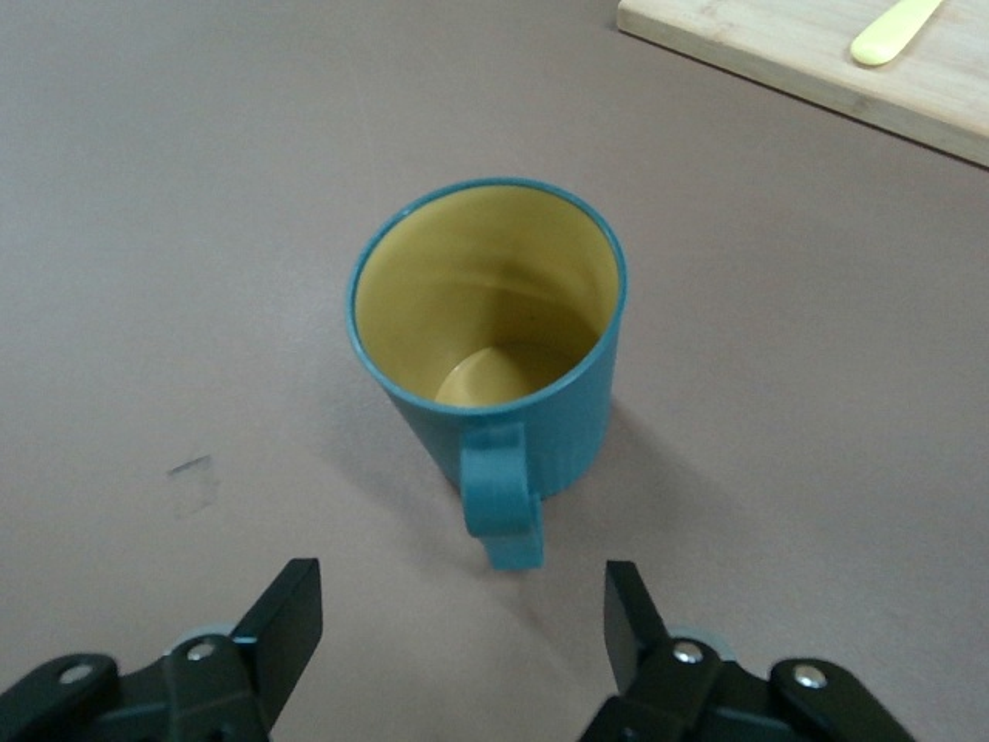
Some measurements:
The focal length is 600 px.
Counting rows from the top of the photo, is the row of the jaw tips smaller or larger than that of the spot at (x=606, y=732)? Smaller.
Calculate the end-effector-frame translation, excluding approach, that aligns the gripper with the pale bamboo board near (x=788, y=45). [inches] Right 6.6 in; up 9.0 in.
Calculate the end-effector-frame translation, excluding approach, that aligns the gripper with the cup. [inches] Right 0.2 in; up 3.5 in.
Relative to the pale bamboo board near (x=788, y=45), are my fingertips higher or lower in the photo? Lower.
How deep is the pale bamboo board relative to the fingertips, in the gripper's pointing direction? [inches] 7.1 in.
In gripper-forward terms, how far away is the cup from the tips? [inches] 3.1 in.
